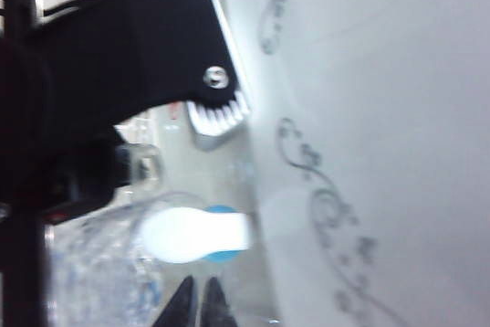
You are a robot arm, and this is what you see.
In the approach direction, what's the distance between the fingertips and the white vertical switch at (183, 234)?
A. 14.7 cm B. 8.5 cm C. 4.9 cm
C
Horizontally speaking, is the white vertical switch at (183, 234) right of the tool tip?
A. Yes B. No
B
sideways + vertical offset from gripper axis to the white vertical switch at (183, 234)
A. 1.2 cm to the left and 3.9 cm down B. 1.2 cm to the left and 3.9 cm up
A
